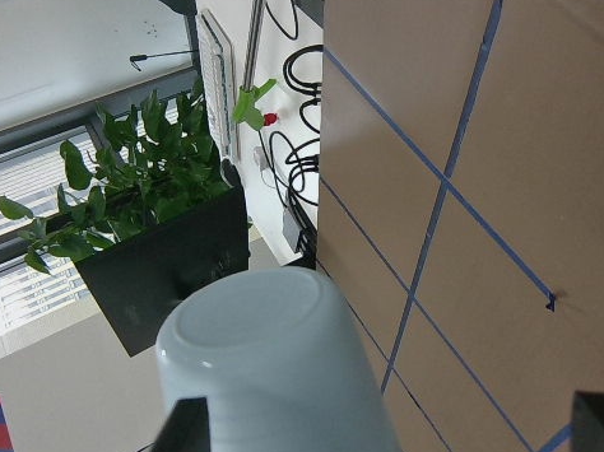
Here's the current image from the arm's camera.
Okay, the surface at (230,125) versus the surface at (549,395): which one's closer to the camera?

surface at (549,395)

camera to the surface at (205,218) distance pls
Report lengths in millimeters. Leave out the unit.

1112

Estimate the camera's range to the surface at (426,47). Report lengths in millimeters. Leave out the unit.

523

Of the surface at (286,260) and the surface at (449,289), which lies nearer to the camera?

surface at (449,289)

I'm wondering how far the surface at (426,47) is from the surface at (286,260). Report lengths in millimeters. Leave out the unit.

1136

